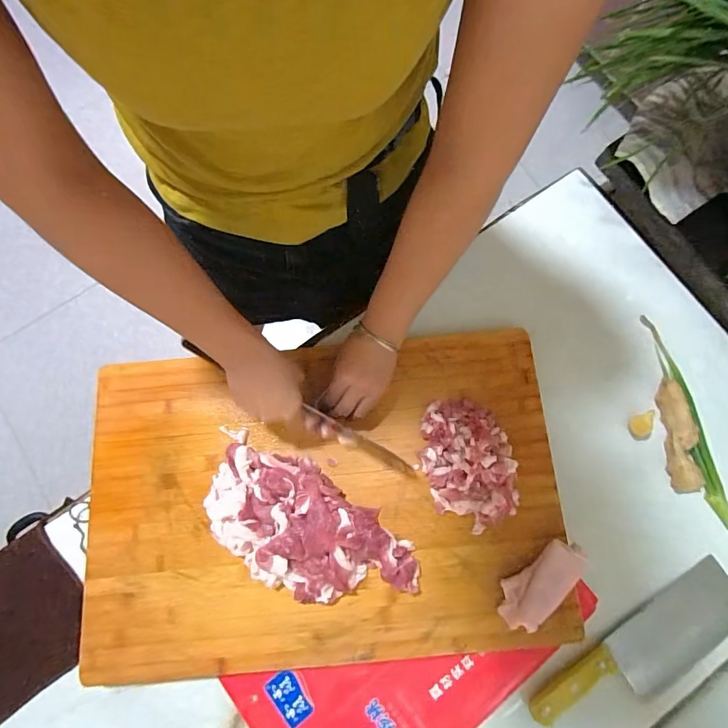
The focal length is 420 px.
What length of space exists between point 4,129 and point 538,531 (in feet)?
1.97

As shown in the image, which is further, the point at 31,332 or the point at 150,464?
the point at 31,332

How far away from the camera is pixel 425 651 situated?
474mm

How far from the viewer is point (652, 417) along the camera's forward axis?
0.54m

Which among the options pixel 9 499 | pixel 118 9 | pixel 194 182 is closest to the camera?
pixel 118 9

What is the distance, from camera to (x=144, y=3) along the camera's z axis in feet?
0.62

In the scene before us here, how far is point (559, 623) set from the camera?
0.47 meters

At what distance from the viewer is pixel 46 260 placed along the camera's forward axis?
1250 mm

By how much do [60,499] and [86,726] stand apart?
0.93m

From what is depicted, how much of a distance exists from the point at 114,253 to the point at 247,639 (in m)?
0.43

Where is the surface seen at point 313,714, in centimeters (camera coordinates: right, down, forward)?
(-5.9, 40.4, 48.7)

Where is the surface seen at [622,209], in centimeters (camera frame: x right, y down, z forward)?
(38.0, -22.7, 62.0)

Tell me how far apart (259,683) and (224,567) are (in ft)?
0.46

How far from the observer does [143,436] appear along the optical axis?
0.54 m

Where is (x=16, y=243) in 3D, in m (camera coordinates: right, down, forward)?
(-1.083, -0.377, 1.317)

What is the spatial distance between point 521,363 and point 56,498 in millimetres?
1357

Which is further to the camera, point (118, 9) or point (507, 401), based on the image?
point (507, 401)

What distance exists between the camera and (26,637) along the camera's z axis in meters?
0.52

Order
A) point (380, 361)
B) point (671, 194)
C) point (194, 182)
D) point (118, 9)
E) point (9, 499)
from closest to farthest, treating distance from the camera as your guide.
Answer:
1. point (118, 9)
2. point (194, 182)
3. point (380, 361)
4. point (671, 194)
5. point (9, 499)

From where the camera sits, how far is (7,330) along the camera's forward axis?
1293 millimetres

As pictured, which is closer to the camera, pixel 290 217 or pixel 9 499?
pixel 290 217

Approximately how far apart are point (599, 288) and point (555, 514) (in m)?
0.33

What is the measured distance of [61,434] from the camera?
4.171 feet
